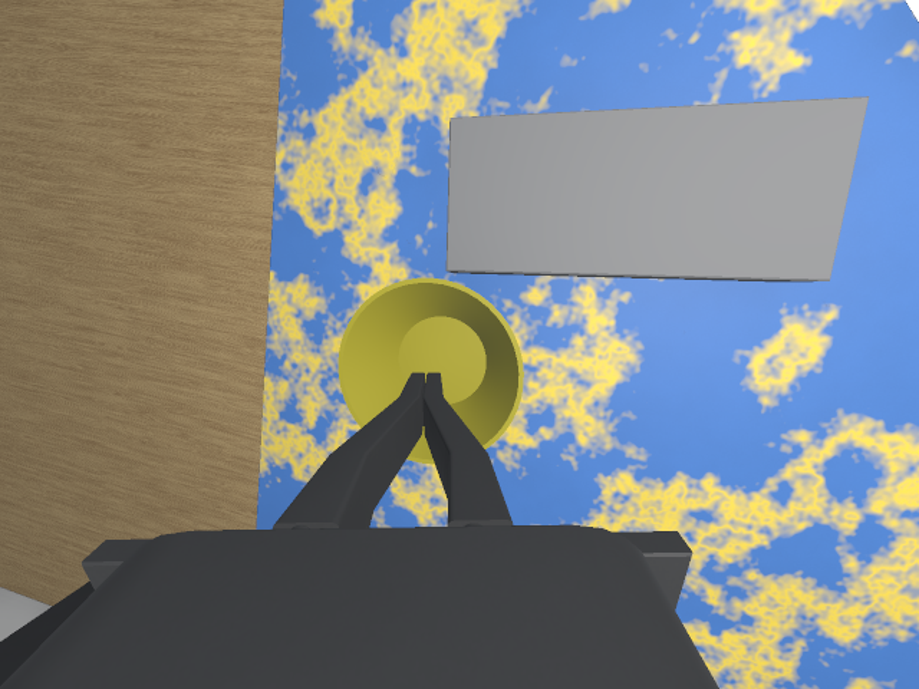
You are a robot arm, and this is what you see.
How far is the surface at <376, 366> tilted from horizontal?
61 deg
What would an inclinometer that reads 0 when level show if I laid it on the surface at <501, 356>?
61 deg
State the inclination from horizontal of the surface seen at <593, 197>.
0 deg
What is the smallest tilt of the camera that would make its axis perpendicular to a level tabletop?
14 deg
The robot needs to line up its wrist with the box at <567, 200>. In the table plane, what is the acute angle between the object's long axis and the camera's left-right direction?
2 deg
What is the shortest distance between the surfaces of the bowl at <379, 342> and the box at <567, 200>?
1.1 cm
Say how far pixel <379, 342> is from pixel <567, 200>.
12.6 cm
